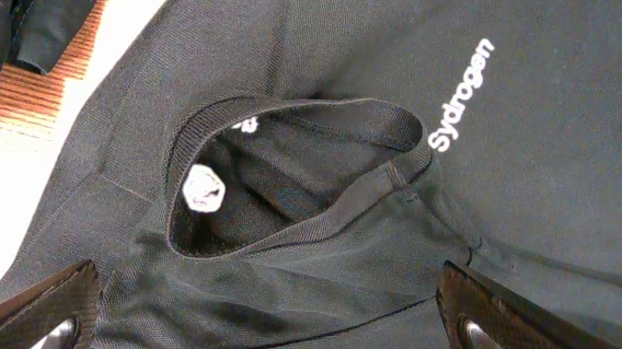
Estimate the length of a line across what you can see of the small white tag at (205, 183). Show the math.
Real span ≈ 1.7 cm
Edge pixels: (197, 211), (210, 168)
Span in the image = √((210 - 197)² + (211 - 168)²) = 45 px
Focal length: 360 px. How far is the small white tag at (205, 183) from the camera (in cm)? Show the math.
Distance = focal length · real span / span in the image = 360 · 1.7 / 45 = 13.6 cm
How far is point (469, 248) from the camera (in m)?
0.185
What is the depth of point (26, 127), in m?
0.161
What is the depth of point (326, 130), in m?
0.169
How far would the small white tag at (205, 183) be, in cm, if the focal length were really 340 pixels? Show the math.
Distance = focal length · real span / span in the image = 340 · 1.7 / 45 = 12.8 cm
